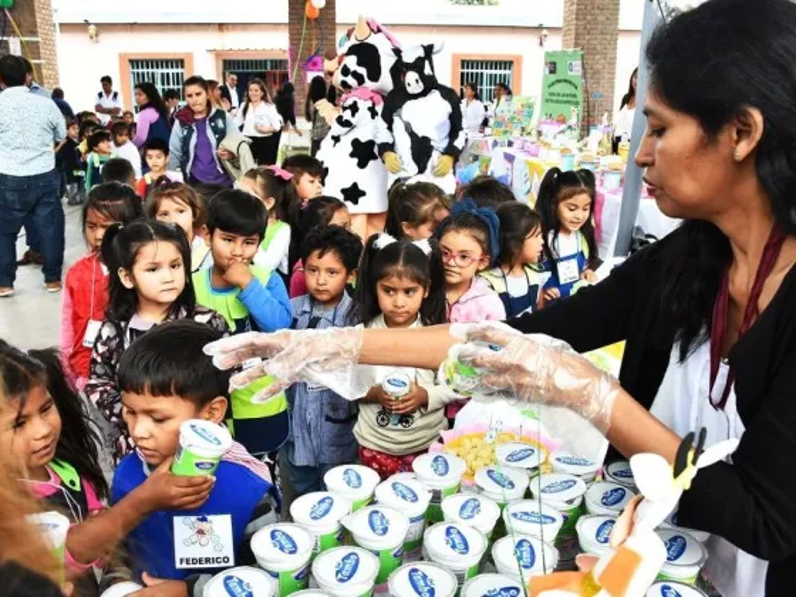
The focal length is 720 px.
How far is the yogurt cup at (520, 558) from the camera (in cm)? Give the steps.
Opposite edges: (491, 557), (558, 557)
Actual size ~ 10.5 cm
Size in pixels = 558 - 491 = 67 px
Depth = focal length * actual size / size in pixels = 720 * 10.5 / 67 = 112.8 cm
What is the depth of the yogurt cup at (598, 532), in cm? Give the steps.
Opposite edges: (598, 514), (598, 556)
Actual size ~ 6.7 cm
Size in pixels = 556 - 514 = 42 px
Depth = focal length * actual size / size in pixels = 720 * 6.7 / 42 = 114.9 cm
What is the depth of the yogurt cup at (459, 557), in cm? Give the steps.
Opposite edges: (424, 533), (478, 572)
Actual size ~ 10.7 cm
Size in pixels = sqrt((478 - 424)**2 + (572 - 533)**2) = 67 px
Depth = focal length * actual size / size in pixels = 720 * 10.7 / 67 = 115.0 cm
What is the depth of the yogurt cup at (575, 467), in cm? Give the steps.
Opposite edges: (550, 457), (599, 475)
Actual size ~ 10.2 cm
Size in pixels = sqrt((599 - 550)**2 + (475 - 457)**2) = 52 px
Depth = focal length * actual size / size in pixels = 720 * 10.2 / 52 = 141.2 cm
